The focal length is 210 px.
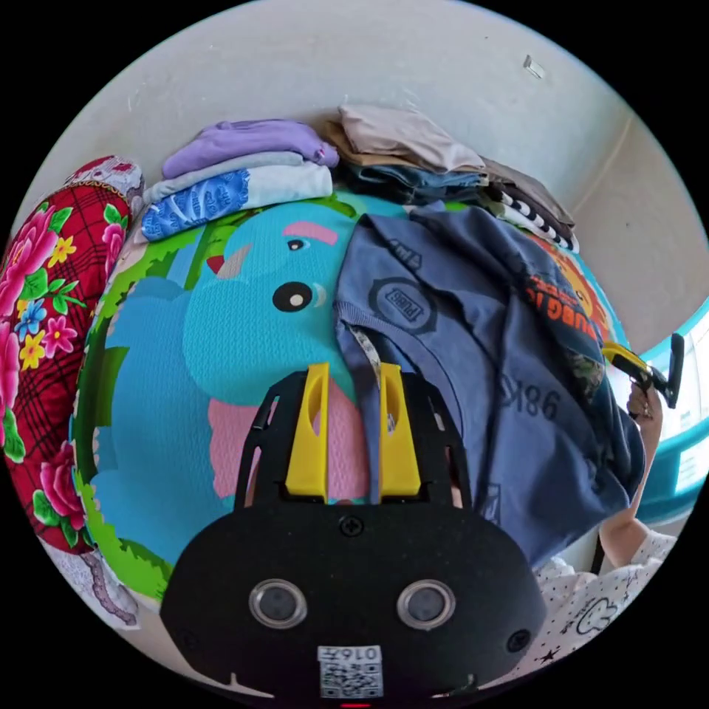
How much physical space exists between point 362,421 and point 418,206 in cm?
48.6

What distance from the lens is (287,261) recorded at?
0.275 meters

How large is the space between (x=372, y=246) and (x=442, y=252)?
11.9cm

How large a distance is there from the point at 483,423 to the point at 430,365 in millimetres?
95

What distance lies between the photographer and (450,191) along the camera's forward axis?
39.9 cm

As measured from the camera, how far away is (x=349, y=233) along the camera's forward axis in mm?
316

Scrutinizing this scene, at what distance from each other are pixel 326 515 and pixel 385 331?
7.97 inches

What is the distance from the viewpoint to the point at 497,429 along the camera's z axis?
206mm

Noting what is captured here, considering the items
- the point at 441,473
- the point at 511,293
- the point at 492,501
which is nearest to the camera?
the point at 441,473

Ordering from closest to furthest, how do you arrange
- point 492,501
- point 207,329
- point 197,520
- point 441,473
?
1. point 441,473
2. point 197,520
3. point 492,501
4. point 207,329

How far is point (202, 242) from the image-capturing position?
0.928 ft

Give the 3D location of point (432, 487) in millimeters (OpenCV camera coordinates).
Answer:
(25, 42, 60)

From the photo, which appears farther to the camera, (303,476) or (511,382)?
(511,382)

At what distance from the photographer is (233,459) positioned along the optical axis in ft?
0.566

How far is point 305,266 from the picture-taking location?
10.77 inches

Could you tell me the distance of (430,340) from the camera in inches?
9.50

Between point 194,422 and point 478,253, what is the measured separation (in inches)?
18.02

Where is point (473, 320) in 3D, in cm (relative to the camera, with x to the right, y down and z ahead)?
(15.7, -5.5, 25.4)

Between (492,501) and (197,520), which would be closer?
(197,520)

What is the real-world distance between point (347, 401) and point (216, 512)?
0.182 metres

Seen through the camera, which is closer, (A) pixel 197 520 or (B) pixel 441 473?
(B) pixel 441 473

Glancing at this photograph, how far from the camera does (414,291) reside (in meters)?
0.271

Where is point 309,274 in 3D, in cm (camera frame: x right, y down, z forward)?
(-6.5, -12.0, 26.9)
